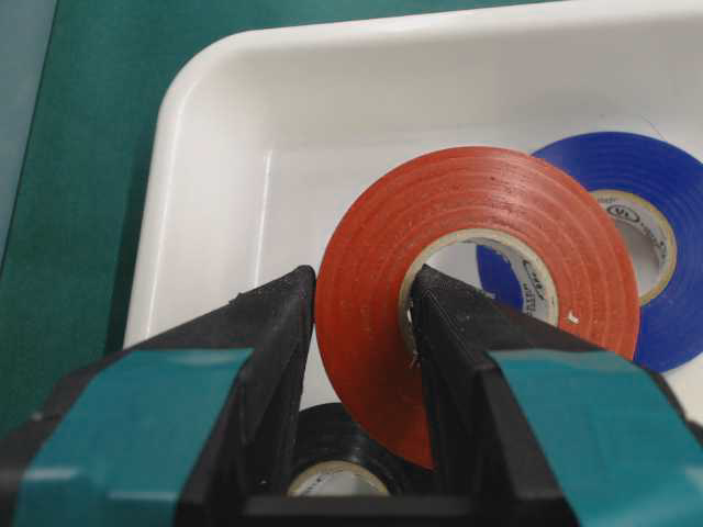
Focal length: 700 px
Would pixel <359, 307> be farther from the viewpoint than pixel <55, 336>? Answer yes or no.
no

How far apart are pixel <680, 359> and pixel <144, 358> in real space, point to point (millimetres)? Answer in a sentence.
That's roughly 154 millimeters.

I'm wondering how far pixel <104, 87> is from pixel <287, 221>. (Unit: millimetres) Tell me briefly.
approx 107 millimeters

